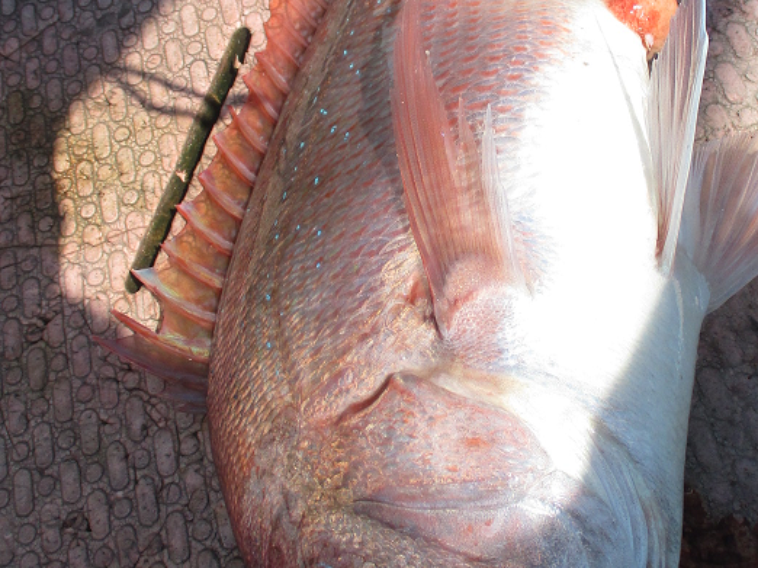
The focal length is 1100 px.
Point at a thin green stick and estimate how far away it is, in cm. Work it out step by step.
Position in the image: (189, 153)
Edge pixels: (129, 294), (246, 28)
Size in the image = √((246 - 129)² + (294 - 28)²) = 291 px
True size ≈ 11.5 cm
Depth = focal length × true size / size in the image = 1100 × 11.5 / 291 = 43.5 cm
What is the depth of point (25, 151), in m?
0.445
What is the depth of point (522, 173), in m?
0.301
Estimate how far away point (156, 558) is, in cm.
37.3
